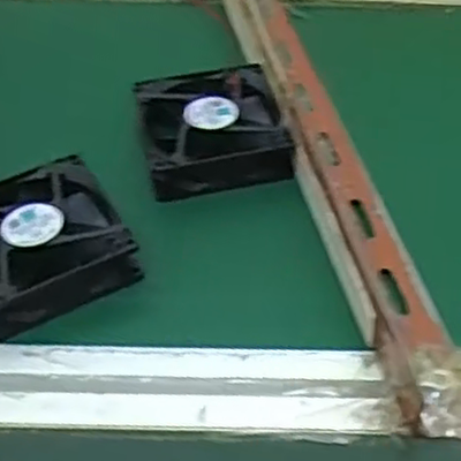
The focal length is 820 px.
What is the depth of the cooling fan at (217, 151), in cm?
47.4
